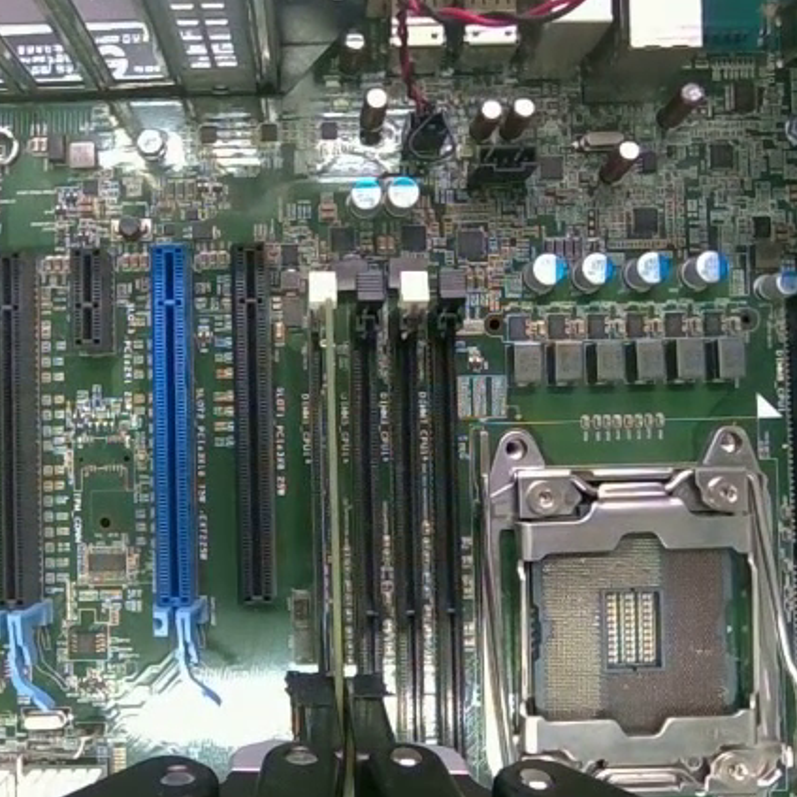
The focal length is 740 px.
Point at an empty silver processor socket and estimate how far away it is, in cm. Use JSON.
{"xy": [634, 624], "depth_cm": 18.9}
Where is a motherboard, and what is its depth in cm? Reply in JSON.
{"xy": [95, 488], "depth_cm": 19.4}
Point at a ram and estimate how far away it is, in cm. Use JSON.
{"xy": [328, 488], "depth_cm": 19.0}
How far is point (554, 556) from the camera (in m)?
0.19
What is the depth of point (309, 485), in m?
0.19
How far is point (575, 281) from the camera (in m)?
0.19
